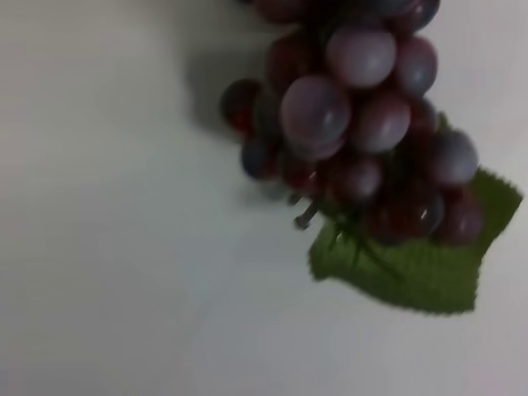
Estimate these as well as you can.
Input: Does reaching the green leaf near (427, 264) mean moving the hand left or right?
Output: right
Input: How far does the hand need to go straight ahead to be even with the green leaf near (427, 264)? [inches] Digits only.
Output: 3.6
